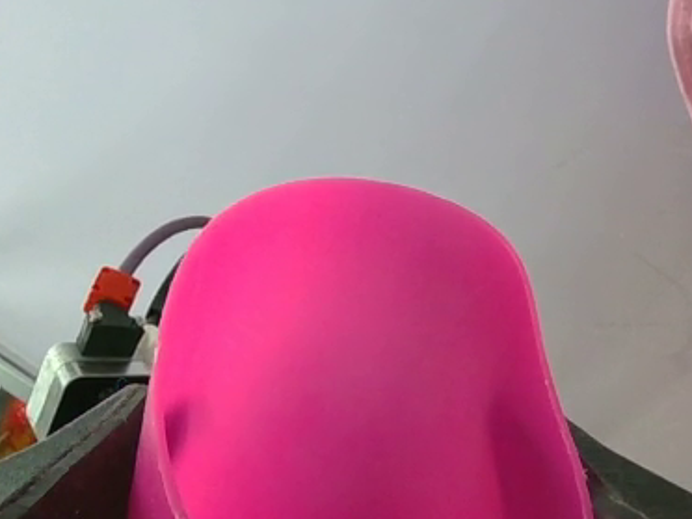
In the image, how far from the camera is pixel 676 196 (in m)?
0.663

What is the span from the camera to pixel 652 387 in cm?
73.9

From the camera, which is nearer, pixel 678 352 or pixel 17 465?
pixel 17 465

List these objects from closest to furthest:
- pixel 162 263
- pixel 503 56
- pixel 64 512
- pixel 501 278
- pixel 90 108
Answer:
pixel 64 512, pixel 501 278, pixel 503 56, pixel 90 108, pixel 162 263

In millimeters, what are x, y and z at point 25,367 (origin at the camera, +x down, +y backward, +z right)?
(134, -890, -395)

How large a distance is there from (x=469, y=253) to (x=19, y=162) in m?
0.762

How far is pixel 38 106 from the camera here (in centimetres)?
75.9

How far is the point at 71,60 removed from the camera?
2.403 feet

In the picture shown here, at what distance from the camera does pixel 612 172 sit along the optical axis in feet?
2.190

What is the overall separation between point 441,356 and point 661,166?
1.961 feet

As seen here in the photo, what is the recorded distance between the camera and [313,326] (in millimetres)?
135

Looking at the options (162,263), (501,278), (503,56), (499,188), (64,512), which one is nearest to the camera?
(64,512)

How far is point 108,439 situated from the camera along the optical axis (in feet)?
0.389

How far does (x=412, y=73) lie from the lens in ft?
2.202

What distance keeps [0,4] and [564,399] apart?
695mm

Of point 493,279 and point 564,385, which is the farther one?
point 564,385

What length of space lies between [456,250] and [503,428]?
0.109ft

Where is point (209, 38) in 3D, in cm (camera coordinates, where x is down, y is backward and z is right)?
(-20.6, -69.7, -12.8)

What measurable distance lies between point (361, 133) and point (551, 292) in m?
0.247

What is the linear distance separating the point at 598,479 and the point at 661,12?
0.609 metres

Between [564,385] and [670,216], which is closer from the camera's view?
[670,216]

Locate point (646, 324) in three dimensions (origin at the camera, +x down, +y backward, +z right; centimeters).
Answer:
(6.6, -71.5, 30.2)

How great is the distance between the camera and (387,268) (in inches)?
5.30
